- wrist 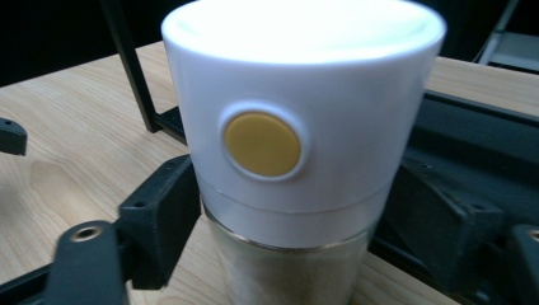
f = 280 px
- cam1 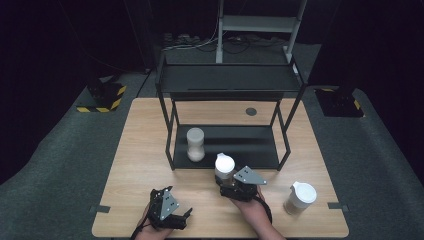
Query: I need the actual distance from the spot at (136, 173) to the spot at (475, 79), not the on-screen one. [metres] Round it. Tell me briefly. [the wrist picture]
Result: It's about 0.40 m.
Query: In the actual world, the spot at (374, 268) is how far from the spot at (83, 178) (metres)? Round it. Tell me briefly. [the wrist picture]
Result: Around 0.21 m, point to point.
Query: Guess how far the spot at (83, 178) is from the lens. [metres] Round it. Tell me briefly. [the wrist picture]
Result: 0.21 m.
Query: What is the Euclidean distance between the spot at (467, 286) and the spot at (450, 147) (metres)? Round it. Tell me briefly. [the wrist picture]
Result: That's roughly 0.18 m.
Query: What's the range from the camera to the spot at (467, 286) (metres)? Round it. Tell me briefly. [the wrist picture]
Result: About 0.07 m from the camera.
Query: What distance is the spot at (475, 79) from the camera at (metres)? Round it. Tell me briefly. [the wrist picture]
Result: I'd estimate 0.34 m.
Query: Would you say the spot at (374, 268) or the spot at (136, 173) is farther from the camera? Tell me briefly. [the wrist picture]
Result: The spot at (136, 173), I'd say.
